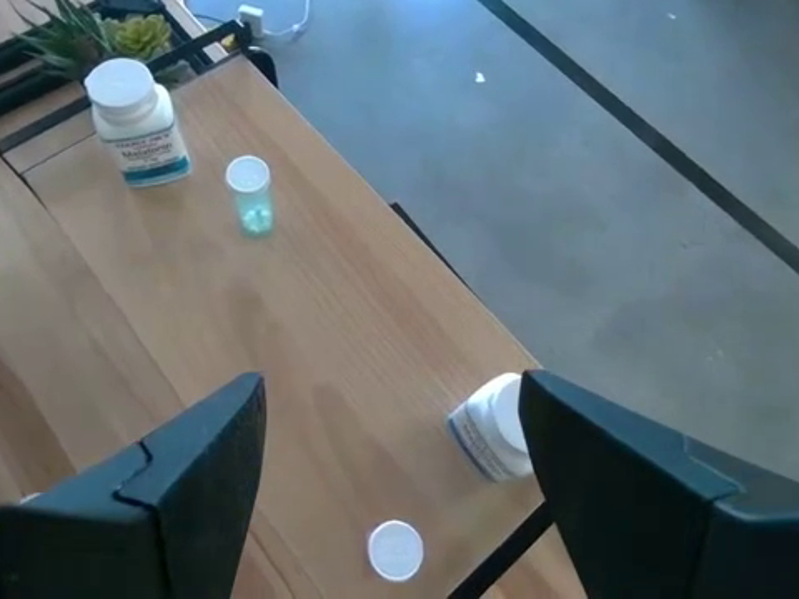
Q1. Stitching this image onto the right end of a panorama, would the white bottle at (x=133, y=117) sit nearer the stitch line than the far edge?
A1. yes

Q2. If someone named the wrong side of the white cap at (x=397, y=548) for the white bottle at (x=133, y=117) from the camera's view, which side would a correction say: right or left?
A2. left

